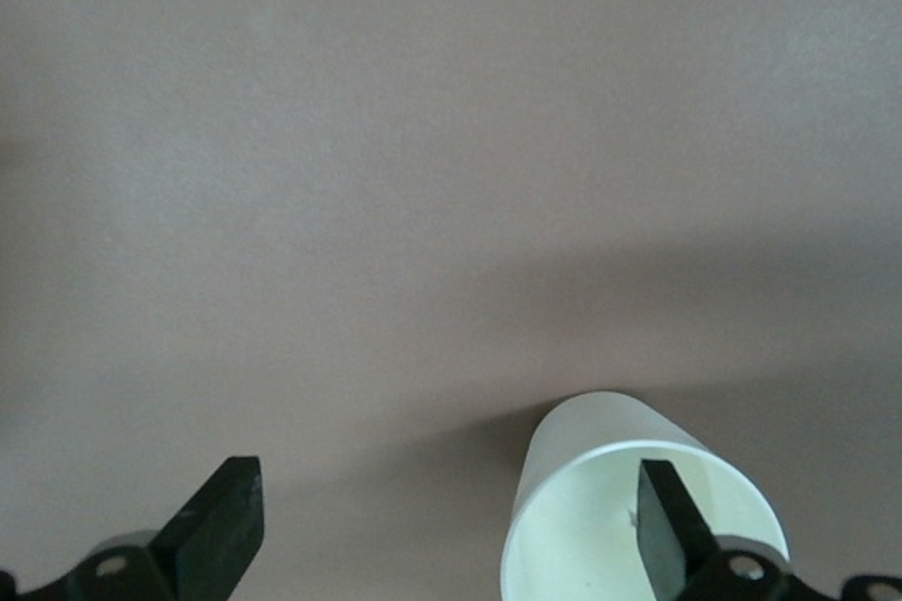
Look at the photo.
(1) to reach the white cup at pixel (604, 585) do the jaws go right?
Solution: Yes
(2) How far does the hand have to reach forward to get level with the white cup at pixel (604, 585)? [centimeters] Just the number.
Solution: 4.8
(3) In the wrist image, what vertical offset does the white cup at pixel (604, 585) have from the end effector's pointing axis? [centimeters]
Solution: 5.5 down
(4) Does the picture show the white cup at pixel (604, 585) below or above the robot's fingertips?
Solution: Below
